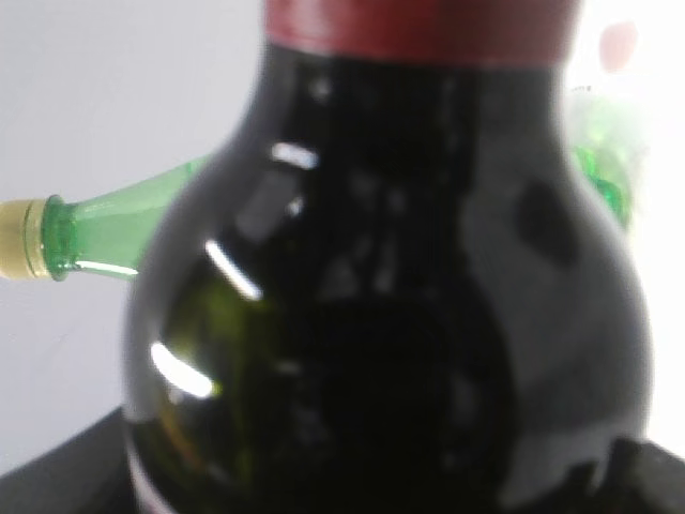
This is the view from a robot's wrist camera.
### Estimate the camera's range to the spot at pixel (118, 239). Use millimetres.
The spot at pixel (118, 239) sits about 197mm away.

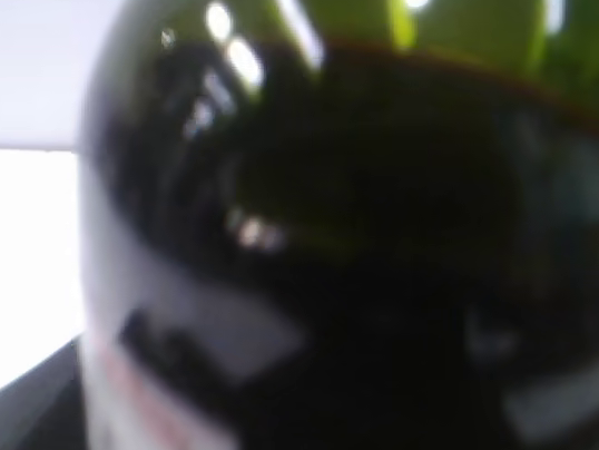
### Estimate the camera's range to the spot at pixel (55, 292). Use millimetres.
The spot at pixel (55, 292) sits about 219mm away.

